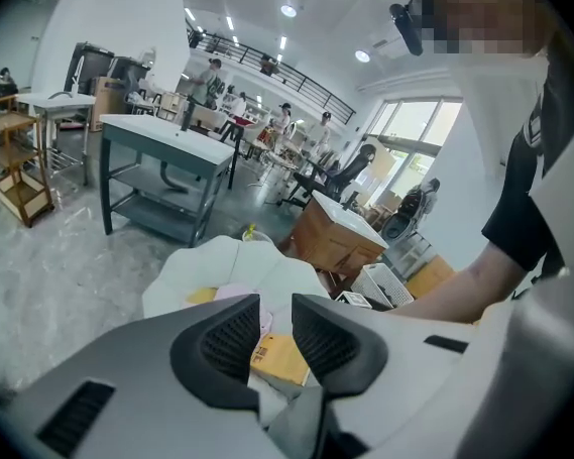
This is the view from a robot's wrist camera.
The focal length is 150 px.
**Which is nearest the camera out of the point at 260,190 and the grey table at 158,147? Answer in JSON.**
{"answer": "grey table at 158,147"}

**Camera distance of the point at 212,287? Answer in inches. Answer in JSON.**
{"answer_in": 26.9}

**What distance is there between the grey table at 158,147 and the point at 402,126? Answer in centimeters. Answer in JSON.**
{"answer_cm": 606.6}

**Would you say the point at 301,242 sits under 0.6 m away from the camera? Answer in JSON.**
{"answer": false}

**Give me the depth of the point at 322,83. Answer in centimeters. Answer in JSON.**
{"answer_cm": 454.0}

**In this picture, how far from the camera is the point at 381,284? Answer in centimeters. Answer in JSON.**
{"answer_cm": 109.0}

